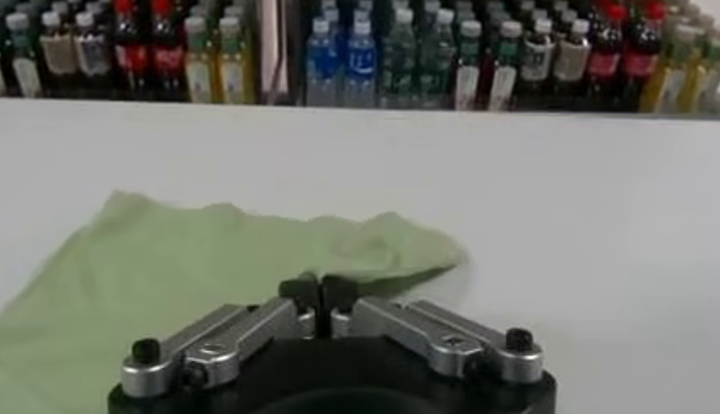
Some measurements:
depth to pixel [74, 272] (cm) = 32.0
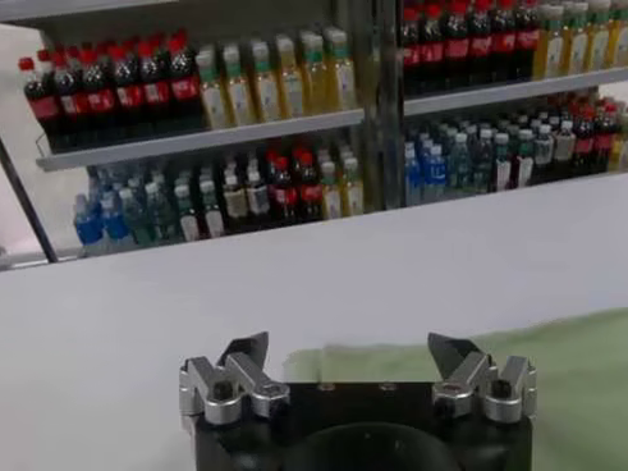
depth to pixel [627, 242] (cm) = 36.0
